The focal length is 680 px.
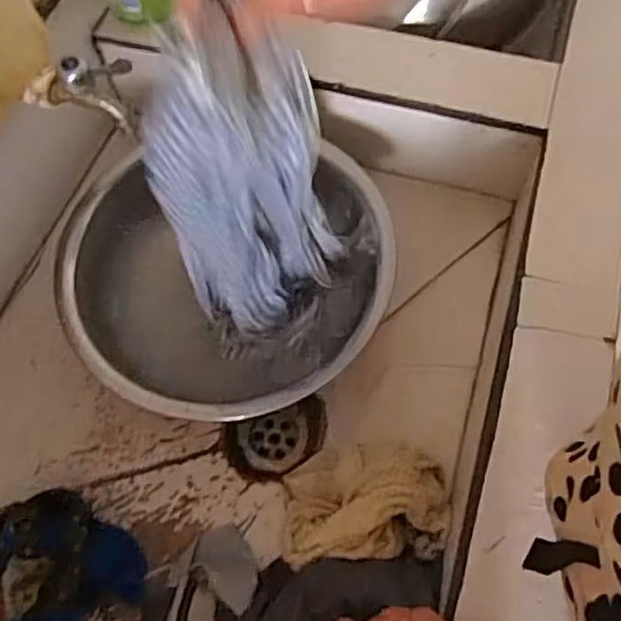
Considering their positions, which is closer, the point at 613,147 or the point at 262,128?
the point at 262,128

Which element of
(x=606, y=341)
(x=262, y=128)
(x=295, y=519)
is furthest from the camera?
(x=295, y=519)

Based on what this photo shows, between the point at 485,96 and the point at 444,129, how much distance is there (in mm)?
58

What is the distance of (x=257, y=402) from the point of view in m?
0.644

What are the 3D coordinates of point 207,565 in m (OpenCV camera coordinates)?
(-0.098, 0.243, 0.665)

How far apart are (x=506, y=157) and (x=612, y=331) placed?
0.846ft

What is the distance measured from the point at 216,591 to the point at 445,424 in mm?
276

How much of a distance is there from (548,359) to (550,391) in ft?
0.098

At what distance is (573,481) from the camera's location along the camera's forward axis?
443 millimetres

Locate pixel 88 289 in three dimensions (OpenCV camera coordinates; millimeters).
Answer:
(-245, -24, 760)

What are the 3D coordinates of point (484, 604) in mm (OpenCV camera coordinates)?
(134, 224, 525)

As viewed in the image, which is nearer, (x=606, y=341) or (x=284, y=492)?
(x=606, y=341)

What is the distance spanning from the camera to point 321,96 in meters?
0.770

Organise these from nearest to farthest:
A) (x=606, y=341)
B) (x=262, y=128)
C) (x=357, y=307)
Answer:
1. (x=262, y=128)
2. (x=606, y=341)
3. (x=357, y=307)

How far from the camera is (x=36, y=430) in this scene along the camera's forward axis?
748mm

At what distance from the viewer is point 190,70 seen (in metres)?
0.432

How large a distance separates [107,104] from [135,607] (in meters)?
0.478

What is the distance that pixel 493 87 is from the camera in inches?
29.26

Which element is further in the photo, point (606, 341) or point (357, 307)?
point (357, 307)

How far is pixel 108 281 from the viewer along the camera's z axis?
77.1 centimetres

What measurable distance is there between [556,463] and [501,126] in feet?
1.316

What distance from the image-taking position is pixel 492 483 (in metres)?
0.560

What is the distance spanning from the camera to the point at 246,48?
42.8 centimetres
